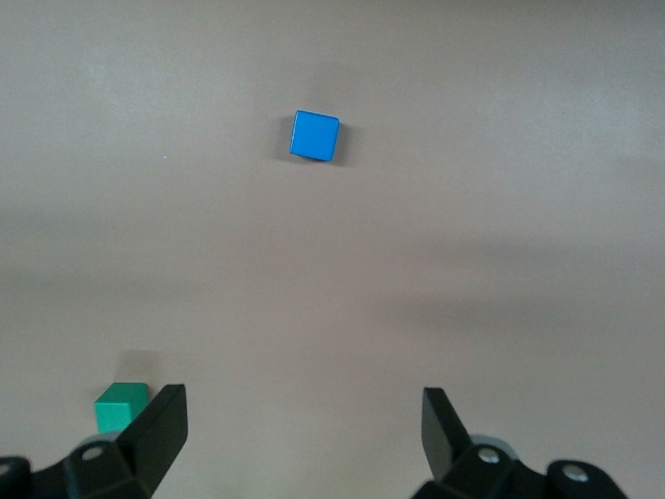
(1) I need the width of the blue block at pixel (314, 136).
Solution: 2.1 in
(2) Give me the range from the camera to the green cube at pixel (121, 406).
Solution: 21.3 in
